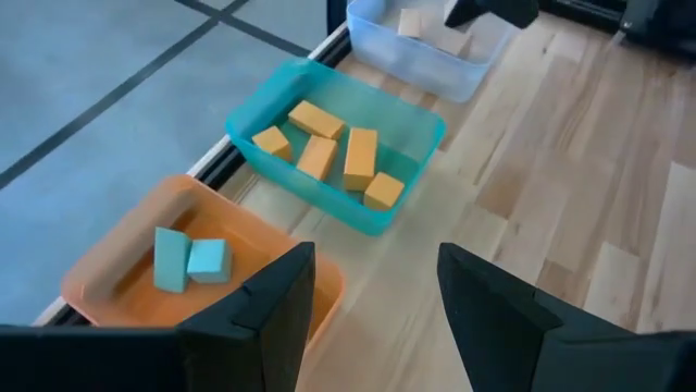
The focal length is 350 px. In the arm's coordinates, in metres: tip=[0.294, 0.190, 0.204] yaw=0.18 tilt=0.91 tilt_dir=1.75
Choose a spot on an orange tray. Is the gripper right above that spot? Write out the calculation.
Orange tray: pixel (114, 277)
Going straight down, the gripper lands at: (366, 360)
Gap right in the image ≈ -0.214 m
Gap up in the image ≈ 0.061 m
Image right, in the arm's axes = (cos(yaw), sin(yaw)) = (cos(0.18), sin(0.18)) = (0.984, 0.179)
Image up, in the arm's axes = (-sin(yaw), cos(yaw)) = (-0.179, 0.984)
Move = gap right × image right + gap up × image up = -0.214 × (0.984, 0.179) + 0.061 × (-0.179, 0.984) = (-0.221, 0.022) m
Target = tip + move = (0.294, 0.190) + (-0.221, 0.022) = (0.073, 0.212) m
Length of the move = √((-0.221)² + 0.022²) = 0.222 m
Lined up (within 0.02 m)? 0.222 ≥ 0.02, so no
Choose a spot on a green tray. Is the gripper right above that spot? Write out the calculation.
Green tray: pixel (419, 129)
Going straight down, the gripper lands at: (366, 360)
Gap right in the image ≈ 0.059 m
Gap up in the image ≈ 0.215 m
Image right, in the arm's axes = (cos(yaw), sin(yaw)) = (cos(0.18), sin(0.18)) = (0.984, 0.179)
Image up, in the arm's axes = (-sin(yaw), cos(yaw)) = (-0.179, 0.984)
Move = gap right × image right + gap up × image up = 0.059 × (0.984, 0.179) + 0.215 × (-0.179, 0.984) = (0.020, 0.222) m
Target = tip + move = (0.294, 0.190) + (0.020, 0.222) = (0.314, 0.412) m
Length of the move = √(0.020² + 0.222²) = 0.223 m
Lined up (within 0.02 m)? 0.223 ≥ 0.02, so no
